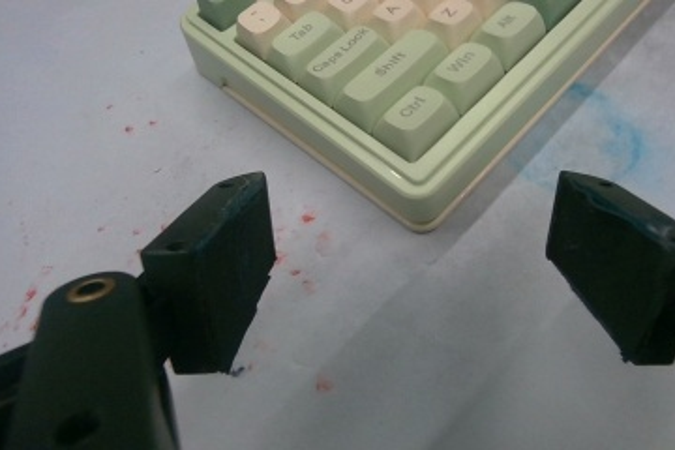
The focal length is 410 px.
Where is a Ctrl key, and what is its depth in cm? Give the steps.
Pixel: (420, 117)
Endpoints: (390, 147), (442, 95)
Size in the image = sqrt((442 - 390)^2 + (147 - 95)^2) = 74 px
Actual size: about 2.2 cm
Depth = focal length * actual size / size in the image = 410 * 2.2 / 74 = 12.2 cm
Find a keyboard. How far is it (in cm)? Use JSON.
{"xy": [405, 87], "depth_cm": 13.2}
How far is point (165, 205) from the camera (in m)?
0.162
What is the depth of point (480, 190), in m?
0.140
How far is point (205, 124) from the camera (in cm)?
18.1
